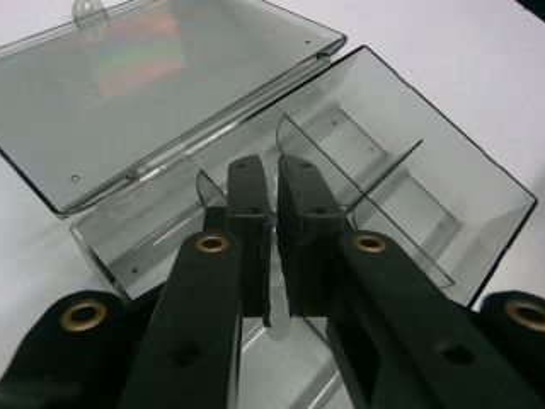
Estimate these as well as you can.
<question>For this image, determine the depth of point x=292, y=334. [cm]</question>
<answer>roughly 17.1 centimetres</answer>
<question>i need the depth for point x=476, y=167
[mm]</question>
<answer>roughly 207 millimetres</answer>
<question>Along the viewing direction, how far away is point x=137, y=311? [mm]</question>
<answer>roughly 68 millimetres</answer>
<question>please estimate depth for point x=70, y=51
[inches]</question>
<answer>roughly 8.0 inches</answer>
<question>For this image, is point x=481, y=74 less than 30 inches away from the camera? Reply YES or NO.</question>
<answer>YES</answer>
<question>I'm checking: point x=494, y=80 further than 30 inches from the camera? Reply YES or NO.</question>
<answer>NO</answer>
